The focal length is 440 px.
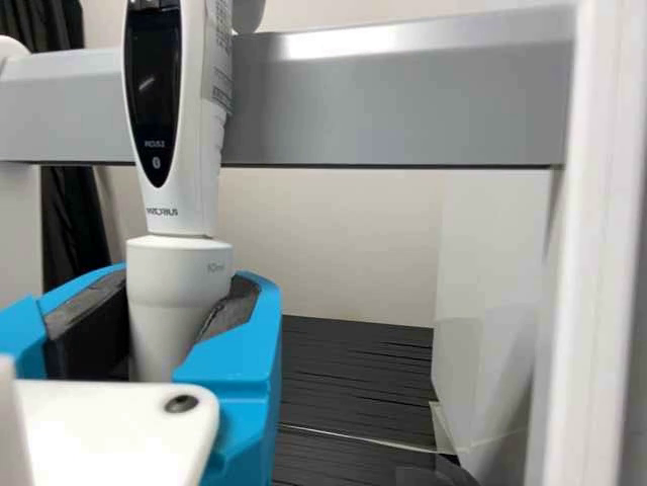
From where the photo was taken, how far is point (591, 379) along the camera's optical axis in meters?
0.13

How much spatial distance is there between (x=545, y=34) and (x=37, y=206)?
251mm

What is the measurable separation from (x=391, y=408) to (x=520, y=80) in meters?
0.47

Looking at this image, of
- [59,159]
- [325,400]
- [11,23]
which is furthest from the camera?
[11,23]

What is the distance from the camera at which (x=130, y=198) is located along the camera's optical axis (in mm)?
1065

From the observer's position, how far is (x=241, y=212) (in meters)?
0.88

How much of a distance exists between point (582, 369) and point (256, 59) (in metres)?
0.15

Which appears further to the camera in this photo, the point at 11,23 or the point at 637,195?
the point at 11,23

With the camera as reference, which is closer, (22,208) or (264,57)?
(264,57)

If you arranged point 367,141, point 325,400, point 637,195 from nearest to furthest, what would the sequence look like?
point 637,195 < point 367,141 < point 325,400

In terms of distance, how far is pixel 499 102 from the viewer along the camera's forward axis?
144 mm

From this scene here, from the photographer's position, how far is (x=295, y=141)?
16.7 cm

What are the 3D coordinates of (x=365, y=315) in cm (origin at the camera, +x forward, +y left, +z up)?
(83.9, -8.1, -13.7)

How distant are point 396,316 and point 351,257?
0.14 m

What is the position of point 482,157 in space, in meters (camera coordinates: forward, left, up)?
(0.148, -0.053, 0.029)

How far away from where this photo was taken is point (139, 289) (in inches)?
4.21

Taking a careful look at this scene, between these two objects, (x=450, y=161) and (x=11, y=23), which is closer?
(x=450, y=161)

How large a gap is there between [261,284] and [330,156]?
0.06m

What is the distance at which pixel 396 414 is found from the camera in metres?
0.53

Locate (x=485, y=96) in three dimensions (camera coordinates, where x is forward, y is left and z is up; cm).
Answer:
(14.5, -5.3, 4.8)

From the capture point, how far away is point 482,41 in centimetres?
14.4

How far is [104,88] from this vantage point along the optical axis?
0.626 feet

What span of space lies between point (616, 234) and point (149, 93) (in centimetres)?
13.4
